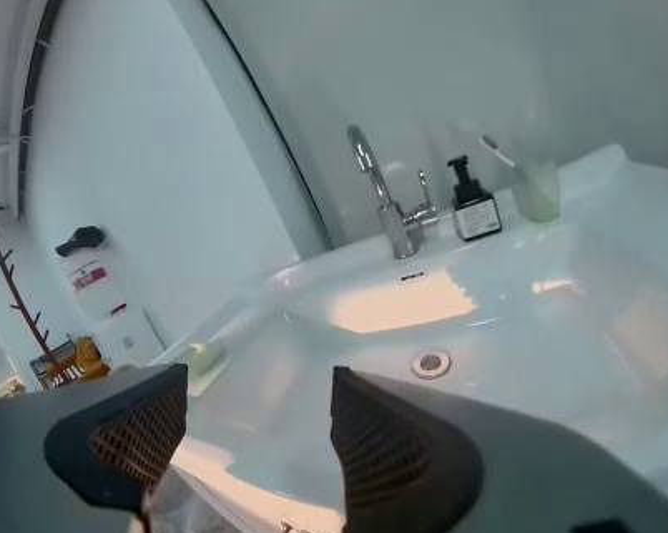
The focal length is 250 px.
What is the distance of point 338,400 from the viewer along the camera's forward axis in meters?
0.098

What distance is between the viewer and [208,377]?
36.7cm

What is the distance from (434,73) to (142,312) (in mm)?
1589

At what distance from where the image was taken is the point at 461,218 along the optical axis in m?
0.434

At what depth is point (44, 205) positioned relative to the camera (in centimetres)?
122.4

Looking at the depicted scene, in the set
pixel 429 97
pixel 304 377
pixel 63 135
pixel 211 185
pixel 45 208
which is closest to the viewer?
pixel 304 377

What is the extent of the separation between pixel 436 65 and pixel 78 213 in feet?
6.238

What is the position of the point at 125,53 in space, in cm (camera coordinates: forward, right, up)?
(50.2, -69.0, 78.0)

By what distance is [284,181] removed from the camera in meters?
0.674

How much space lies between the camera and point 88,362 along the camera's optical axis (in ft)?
5.419

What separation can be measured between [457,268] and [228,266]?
62.8 centimetres

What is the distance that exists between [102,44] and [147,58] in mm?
390

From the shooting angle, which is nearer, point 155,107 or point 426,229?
point 426,229

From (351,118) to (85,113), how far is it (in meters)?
1.228

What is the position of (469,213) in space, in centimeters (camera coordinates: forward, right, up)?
(42.6, 23.5, 8.6)

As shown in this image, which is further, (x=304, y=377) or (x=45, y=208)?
(x=45, y=208)

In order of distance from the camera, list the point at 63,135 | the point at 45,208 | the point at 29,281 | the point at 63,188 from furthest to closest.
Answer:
the point at 29,281
the point at 45,208
the point at 63,188
the point at 63,135

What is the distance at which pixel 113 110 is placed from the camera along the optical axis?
61.9 cm

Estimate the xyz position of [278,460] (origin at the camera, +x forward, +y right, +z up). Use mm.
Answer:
(318, -64, -289)

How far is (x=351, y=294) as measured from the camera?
527 millimetres

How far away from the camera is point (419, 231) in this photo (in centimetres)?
50.4

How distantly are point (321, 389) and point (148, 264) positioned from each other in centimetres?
94.7

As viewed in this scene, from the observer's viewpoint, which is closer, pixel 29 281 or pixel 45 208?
pixel 45 208
